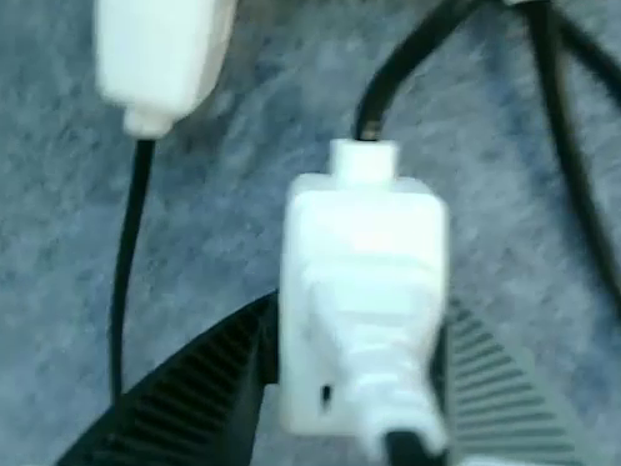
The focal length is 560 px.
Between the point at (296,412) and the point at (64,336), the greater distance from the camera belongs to the point at (64,336).
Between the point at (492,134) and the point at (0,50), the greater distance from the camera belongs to the point at (0,50).
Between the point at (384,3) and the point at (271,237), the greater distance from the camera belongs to the point at (271,237).
